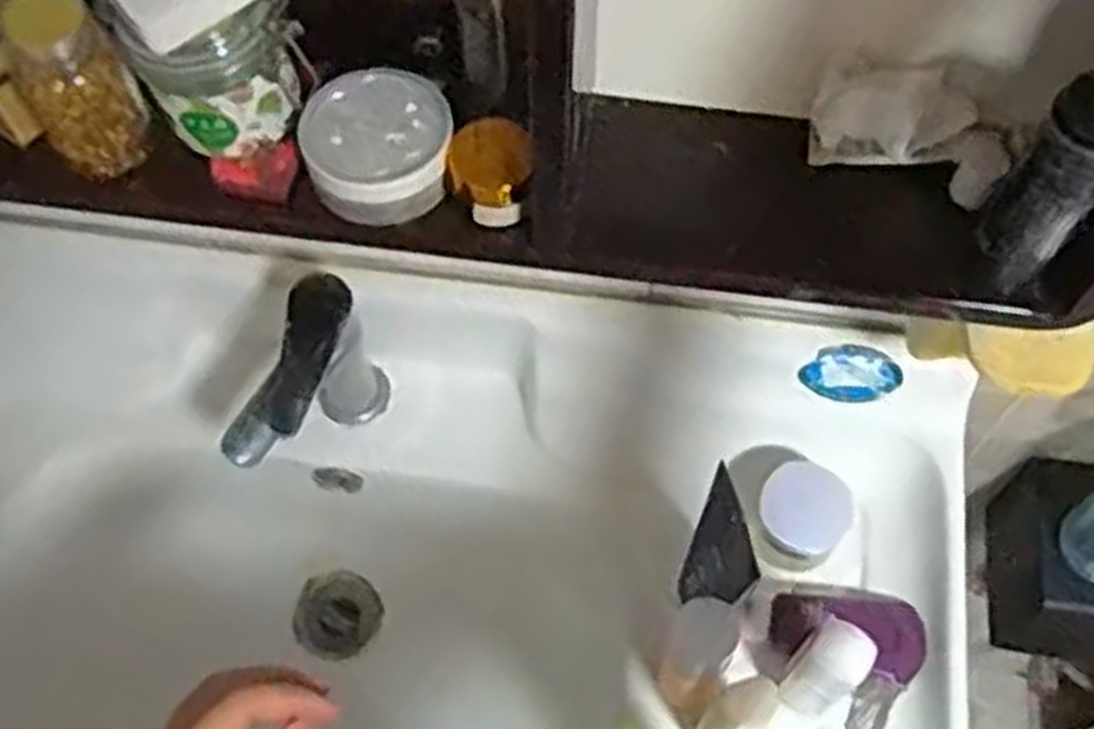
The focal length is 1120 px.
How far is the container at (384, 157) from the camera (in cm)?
57.0
